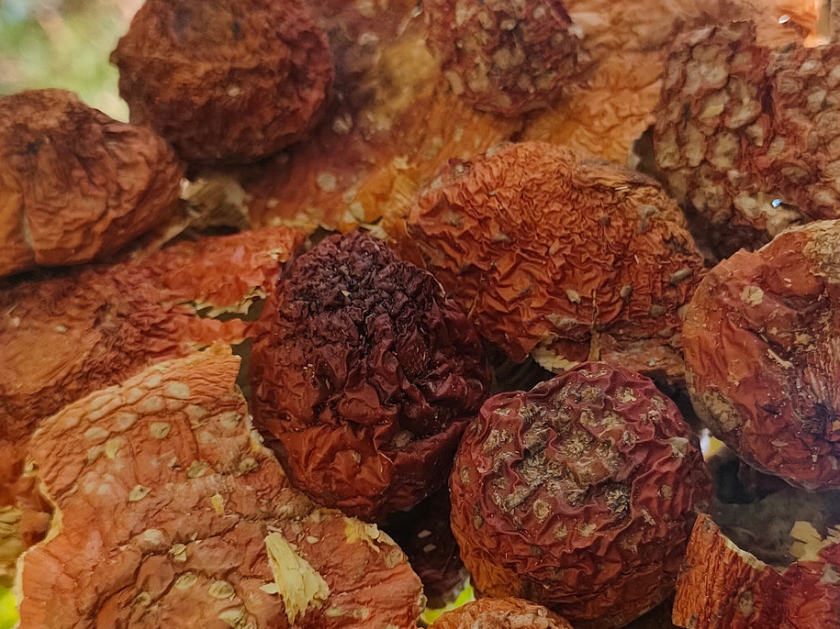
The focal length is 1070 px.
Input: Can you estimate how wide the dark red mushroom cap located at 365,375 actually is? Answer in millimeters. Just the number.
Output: 35
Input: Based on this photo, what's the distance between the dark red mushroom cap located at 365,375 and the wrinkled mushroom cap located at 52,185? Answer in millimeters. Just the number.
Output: 64
